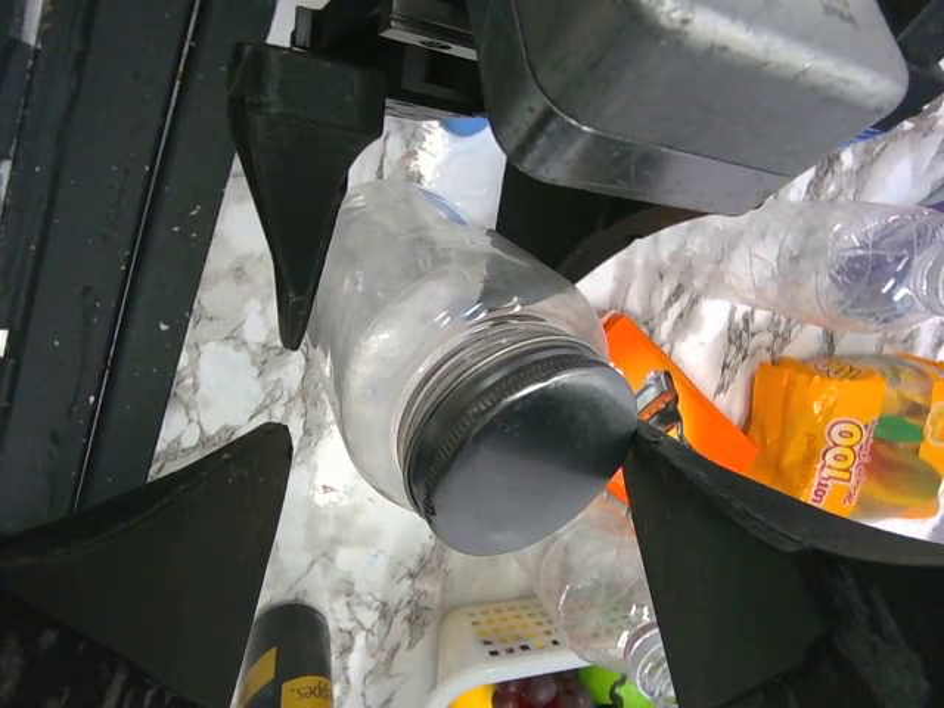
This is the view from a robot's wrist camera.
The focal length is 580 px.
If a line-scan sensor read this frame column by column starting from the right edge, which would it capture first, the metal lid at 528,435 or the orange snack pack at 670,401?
the orange snack pack
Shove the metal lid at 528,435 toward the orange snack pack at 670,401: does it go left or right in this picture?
right
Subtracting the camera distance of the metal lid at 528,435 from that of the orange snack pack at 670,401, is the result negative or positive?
positive
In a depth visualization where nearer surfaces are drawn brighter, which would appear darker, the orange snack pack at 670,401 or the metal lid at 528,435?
the orange snack pack
